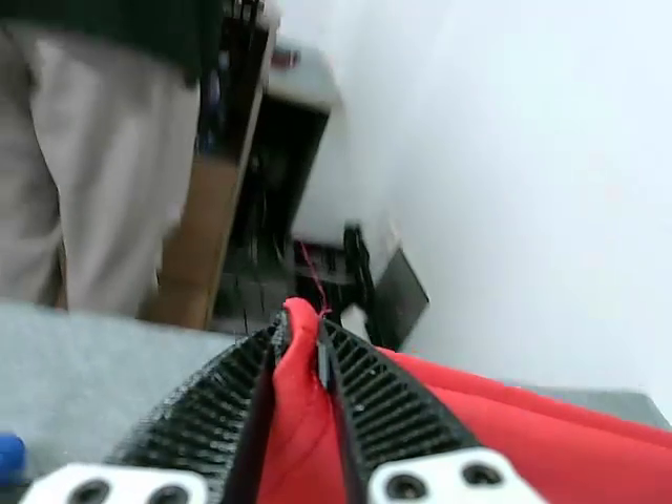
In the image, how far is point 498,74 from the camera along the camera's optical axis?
1005 millimetres

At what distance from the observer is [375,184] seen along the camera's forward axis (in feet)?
4.868

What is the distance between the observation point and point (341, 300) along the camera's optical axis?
5.144ft

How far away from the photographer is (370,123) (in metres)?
1.505

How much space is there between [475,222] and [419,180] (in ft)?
0.820

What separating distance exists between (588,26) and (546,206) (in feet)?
1.016

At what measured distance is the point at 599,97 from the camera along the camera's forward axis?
31.11 inches

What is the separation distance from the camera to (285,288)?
1.559 m

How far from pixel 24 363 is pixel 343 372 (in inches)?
21.17

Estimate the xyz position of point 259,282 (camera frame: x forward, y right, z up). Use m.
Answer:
(1.554, -0.208, -0.118)

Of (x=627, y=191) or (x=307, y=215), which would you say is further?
(x=307, y=215)

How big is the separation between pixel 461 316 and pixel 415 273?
0.697ft

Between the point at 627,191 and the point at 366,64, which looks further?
the point at 366,64

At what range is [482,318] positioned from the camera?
3.360 ft

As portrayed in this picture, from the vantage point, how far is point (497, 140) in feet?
3.301

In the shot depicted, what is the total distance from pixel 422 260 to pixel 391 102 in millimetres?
489

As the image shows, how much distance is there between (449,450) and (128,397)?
19.80 inches

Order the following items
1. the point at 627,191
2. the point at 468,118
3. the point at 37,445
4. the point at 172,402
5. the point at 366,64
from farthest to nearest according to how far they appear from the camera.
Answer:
the point at 366,64 > the point at 468,118 > the point at 627,191 > the point at 37,445 > the point at 172,402

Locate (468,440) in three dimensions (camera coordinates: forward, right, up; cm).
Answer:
(8.4, 2.6, -3.4)

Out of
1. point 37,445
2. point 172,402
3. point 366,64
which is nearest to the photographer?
point 172,402

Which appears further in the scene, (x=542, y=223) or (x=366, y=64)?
(x=366, y=64)

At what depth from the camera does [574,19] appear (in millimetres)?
836

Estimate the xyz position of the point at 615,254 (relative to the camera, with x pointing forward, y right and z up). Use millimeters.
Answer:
(755, 460, -12)
